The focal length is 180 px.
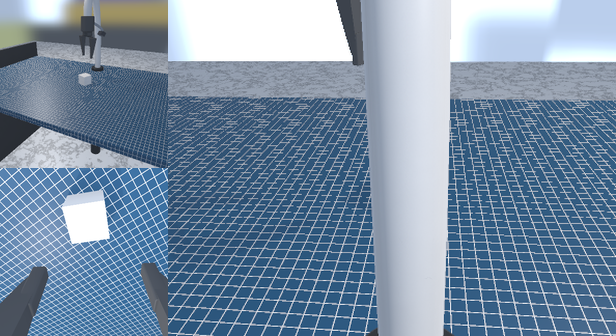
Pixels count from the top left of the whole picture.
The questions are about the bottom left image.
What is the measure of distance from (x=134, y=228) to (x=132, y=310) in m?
0.21

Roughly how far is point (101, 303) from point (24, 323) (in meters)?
0.32

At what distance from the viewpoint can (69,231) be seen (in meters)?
0.24

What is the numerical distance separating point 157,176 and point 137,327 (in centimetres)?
36.1

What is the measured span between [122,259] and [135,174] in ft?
0.50

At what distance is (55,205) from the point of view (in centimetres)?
28.2

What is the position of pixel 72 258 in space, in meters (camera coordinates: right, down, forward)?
(-0.021, 0.013, 0.335)

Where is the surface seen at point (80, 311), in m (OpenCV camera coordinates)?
(-0.009, 0.140, 0.415)

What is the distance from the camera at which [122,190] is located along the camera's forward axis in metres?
0.26

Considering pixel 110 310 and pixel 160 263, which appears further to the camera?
pixel 110 310

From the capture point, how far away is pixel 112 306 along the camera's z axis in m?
0.40

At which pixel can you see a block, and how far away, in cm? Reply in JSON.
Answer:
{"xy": [86, 217], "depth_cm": 23.1}

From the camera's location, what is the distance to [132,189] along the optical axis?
10.24 inches

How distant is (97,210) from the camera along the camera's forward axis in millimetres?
225

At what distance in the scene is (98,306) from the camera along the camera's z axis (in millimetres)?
403

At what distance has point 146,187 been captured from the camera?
0.26m
